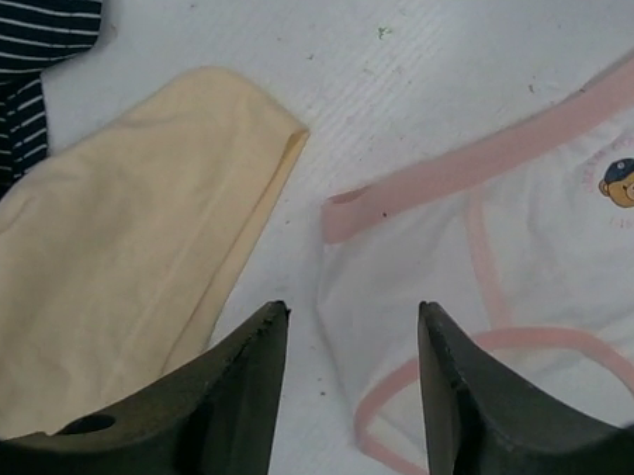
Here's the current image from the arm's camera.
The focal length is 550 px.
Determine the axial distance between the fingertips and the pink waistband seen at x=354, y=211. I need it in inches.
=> Looks like 3.2 inches.
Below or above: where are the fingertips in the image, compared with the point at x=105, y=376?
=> The fingertips appear above the point at x=105, y=376 in the image.
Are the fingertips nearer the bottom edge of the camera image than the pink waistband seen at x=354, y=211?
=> Yes.
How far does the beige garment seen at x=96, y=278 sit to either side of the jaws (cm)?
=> It comes to 10.4 centimetres to the left.
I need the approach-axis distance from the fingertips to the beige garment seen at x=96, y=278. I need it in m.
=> Looks like 0.045 metres.
